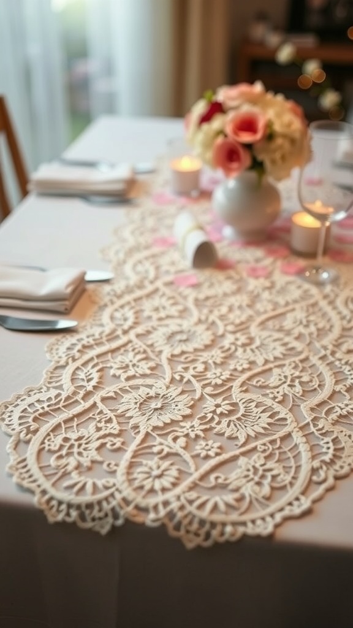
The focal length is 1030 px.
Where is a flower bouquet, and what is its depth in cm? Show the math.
Pixel: (247, 151)
Edges: (244, 83), (254, 240)
Apparent size = sqrt((254 - 244)**2 + (240 - 83)**2) = 157 px
True size ~ 21.1 cm
Distance = focal length * true size / apparent size = 1030 * 21.1 / 157 = 138.4 cm
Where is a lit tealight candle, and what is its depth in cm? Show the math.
Pixel: (304, 233)
Edges: (303, 211), (307, 256)
Apparent size = sqrt((307 - 303)**2 + (256 - 211)**2) = 45 px
True size ~ 6.1 cm
Distance = focal length * true size / apparent size = 1030 * 6.1 / 45 = 139.6 cm
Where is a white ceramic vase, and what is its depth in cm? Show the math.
Pixel: (246, 206)
Edges: (243, 172), (250, 241)
Apparent size = sqrt((250 - 243)**2 + (241 - 172)**2) = 69 px
True size ~ 9.6 cm
Distance = focal length * true size / apparent size = 1030 * 9.6 / 69 = 143.3 cm
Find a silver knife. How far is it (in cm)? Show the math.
Pixel: (92, 197)
Edges: (35, 192), (135, 201)
Apparent size = sqrt((135 - 35)**2 + (201 - 192)**2) = 100 px
True size ~ 15.3 cm
Distance = focal length * true size / apparent size = 1030 * 15.3 / 100 = 157.6 cm
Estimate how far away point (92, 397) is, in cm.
112.4
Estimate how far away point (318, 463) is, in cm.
105.1
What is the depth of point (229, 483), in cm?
102.9
